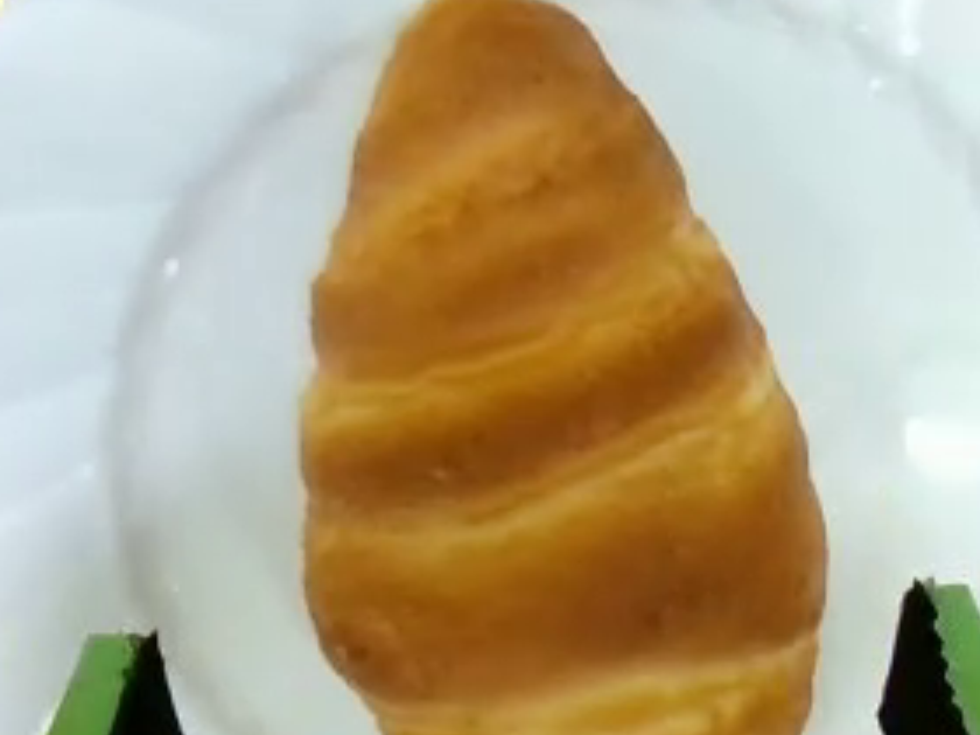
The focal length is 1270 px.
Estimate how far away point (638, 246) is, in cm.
15.0
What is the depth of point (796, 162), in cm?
17.2
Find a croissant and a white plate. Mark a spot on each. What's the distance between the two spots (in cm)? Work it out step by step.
Croissant: pixel (565, 544), depth ≈ 14.6 cm
White plate: pixel (939, 99), depth ≈ 17.0 cm
Offset in the image plane ≈ 8.0 cm
Depth offset = 17.0 − 14.6 = 2.4 cm
Straight-line distance = √(offset in the image plane² + depth offset²) = √(8.0² + 2.4²) = 8.4 cm
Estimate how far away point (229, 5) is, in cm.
16.2
